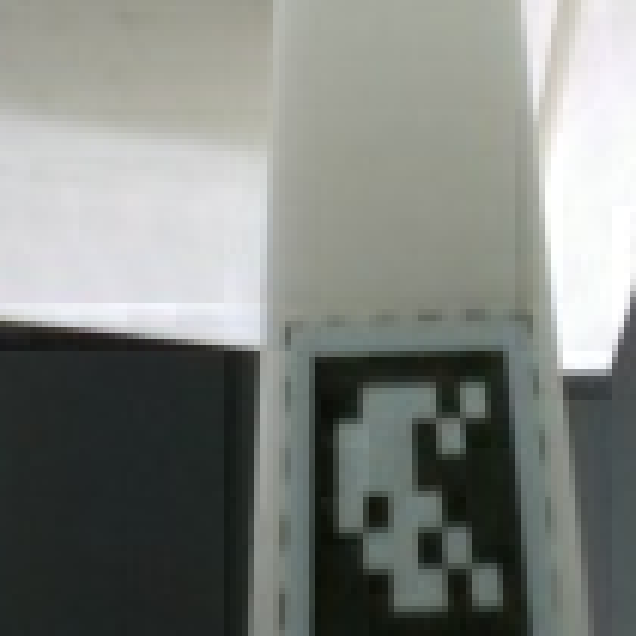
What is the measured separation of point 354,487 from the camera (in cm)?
9.4

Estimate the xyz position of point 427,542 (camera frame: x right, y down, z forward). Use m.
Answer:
(0.011, 0.012, 0.092)

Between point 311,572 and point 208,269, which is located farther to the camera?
point 208,269

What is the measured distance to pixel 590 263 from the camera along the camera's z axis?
0.560 feet

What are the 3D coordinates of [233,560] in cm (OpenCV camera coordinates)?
(-2.3, 3.6, 25.5)

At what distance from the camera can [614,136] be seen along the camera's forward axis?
0.159 m

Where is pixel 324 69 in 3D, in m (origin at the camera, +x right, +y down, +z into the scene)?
(0.001, -0.017, 0.119)

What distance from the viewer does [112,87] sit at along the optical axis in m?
0.165

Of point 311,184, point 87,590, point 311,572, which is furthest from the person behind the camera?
point 87,590

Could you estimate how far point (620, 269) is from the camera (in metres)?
0.172

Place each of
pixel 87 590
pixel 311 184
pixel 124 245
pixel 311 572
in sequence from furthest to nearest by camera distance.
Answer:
pixel 87 590 → pixel 124 245 → pixel 311 184 → pixel 311 572

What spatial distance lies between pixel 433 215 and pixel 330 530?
0.088ft

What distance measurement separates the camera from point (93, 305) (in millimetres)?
176

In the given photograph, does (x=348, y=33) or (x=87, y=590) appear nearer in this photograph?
(x=348, y=33)

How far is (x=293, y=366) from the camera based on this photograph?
100 mm

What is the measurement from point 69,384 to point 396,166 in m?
0.136

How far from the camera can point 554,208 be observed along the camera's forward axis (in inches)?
6.53

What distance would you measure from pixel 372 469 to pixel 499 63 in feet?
0.128

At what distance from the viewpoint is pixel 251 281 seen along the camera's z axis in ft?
0.570

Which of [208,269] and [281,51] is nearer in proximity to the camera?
[281,51]

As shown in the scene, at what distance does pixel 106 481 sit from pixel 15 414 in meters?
0.023

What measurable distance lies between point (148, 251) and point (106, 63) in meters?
0.019
